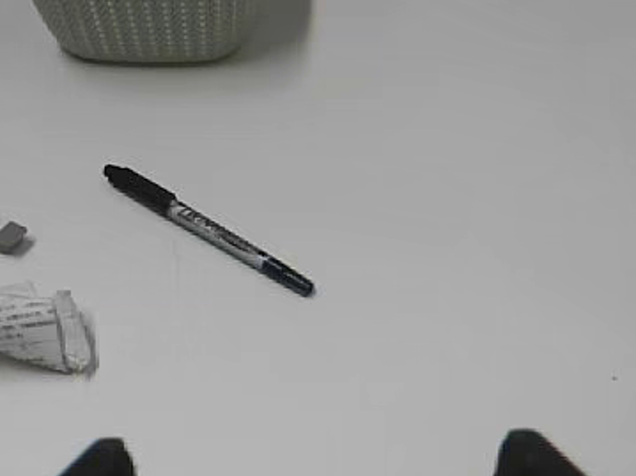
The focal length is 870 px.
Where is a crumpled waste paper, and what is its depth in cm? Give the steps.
Location: (16, 324)
Opposite edges: (10, 359), (21, 286)
Span in pixels = √((21 - 10)² + (359 - 286)²) = 74 px
Physical span ≈ 3.4 cm
Distance from the camera = focal length × physical span / span in pixels = 870 × 3.4 / 74 = 40.0 cm
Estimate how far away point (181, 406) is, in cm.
39.5
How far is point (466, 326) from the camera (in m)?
0.430
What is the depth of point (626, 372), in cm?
41.7
